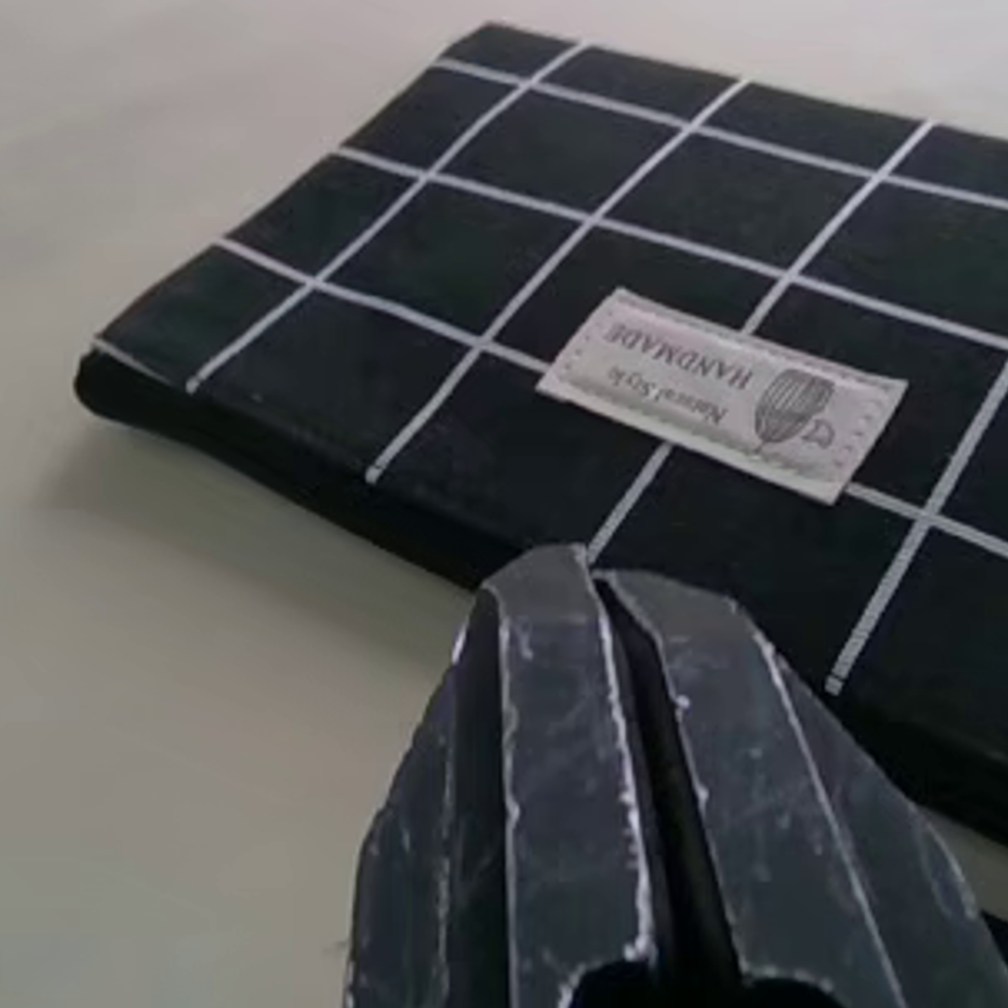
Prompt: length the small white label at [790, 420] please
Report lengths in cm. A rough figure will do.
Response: around 5 cm

